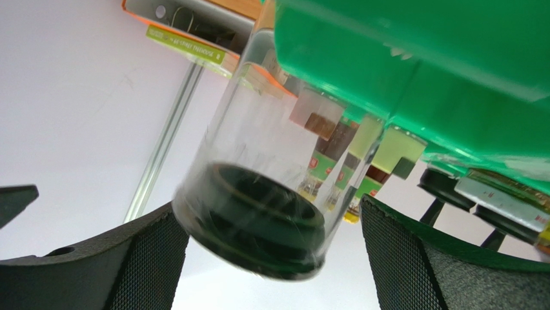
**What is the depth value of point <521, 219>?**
18.1 cm.

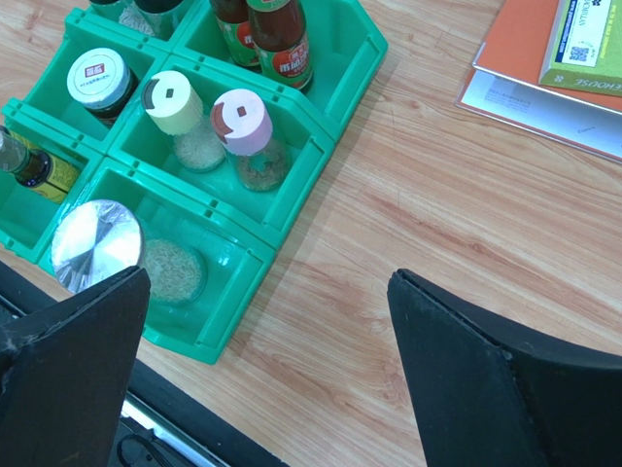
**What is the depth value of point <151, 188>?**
36.7 cm.

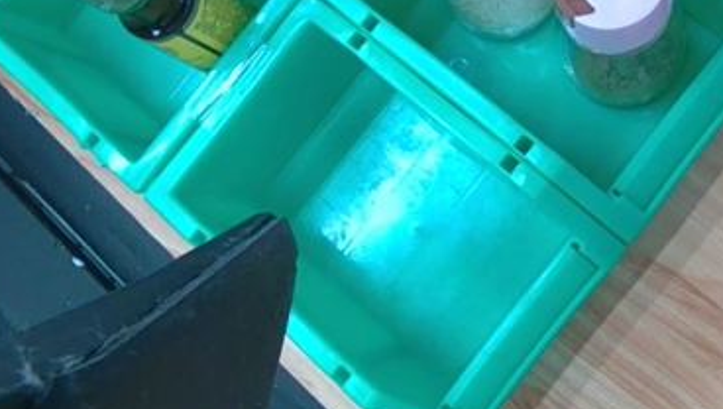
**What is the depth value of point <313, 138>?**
46.0 cm.

